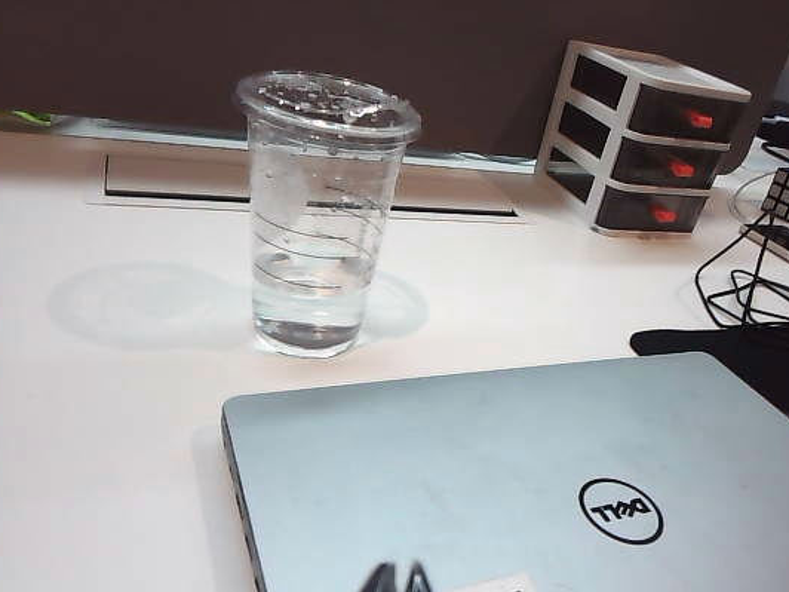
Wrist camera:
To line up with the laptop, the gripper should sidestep right.
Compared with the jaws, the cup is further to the left in the image.
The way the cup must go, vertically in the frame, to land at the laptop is down.
